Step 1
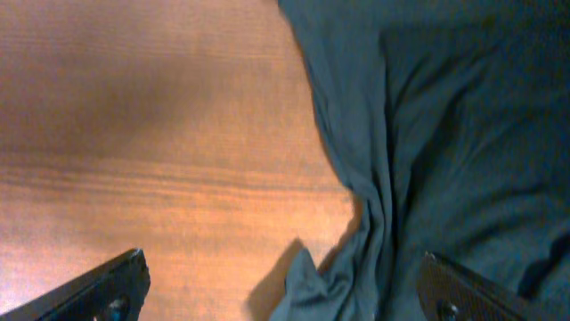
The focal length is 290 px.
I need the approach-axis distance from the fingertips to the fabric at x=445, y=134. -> 244 mm
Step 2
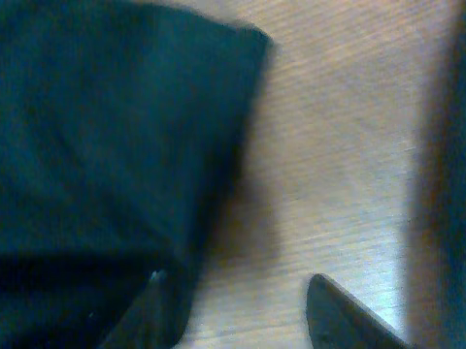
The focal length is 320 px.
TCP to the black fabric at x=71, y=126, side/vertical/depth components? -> left by 68 mm, up by 34 mm, forward by 55 mm
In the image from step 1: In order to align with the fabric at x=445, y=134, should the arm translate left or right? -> right
